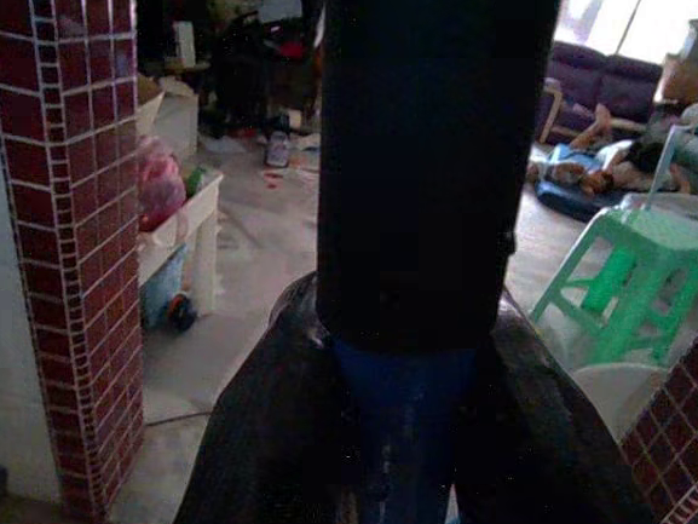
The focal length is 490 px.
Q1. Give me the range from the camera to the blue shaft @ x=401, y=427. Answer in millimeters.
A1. About 68 mm.

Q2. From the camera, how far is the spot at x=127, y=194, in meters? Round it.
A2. Maybe 0.66 m.

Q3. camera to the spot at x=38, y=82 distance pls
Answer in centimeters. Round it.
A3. I'd estimate 45 cm.

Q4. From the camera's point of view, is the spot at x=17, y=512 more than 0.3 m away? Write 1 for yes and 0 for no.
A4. 1

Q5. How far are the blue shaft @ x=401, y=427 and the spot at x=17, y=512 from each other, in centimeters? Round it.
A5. Around 101 cm, point to point.

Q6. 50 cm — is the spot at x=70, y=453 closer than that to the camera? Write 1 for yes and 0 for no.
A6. 0

